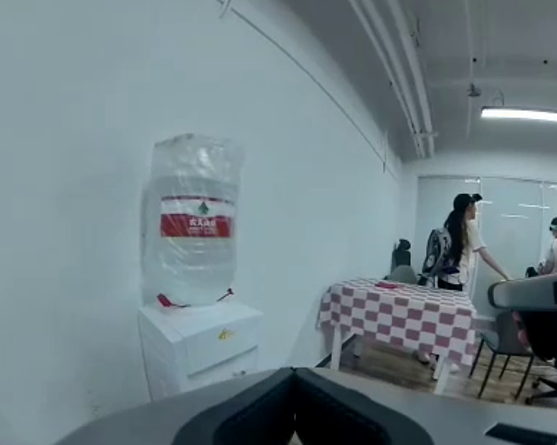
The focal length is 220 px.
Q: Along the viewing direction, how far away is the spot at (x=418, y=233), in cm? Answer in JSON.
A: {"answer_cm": 310.2}
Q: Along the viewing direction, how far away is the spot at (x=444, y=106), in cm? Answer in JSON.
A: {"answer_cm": 271.5}
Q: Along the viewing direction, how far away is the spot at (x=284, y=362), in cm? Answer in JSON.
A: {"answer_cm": 109.9}
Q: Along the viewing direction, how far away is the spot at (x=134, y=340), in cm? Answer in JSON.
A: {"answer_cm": 53.6}
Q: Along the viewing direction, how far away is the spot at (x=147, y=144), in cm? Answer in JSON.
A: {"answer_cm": 61.0}
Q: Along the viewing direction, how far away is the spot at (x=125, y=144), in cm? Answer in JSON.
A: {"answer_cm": 56.1}
